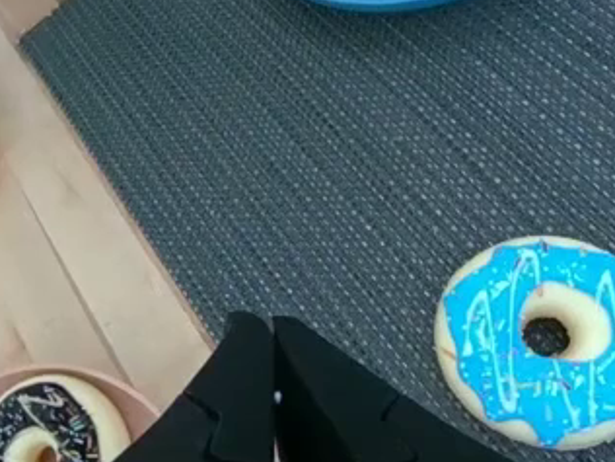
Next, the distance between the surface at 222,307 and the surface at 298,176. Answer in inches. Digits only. 3.1
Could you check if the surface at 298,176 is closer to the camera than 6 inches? No
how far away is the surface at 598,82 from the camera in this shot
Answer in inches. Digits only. 12.5
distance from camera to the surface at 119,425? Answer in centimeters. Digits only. 28.2
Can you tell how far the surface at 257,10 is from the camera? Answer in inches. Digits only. 14.8
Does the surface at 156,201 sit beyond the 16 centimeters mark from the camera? Yes
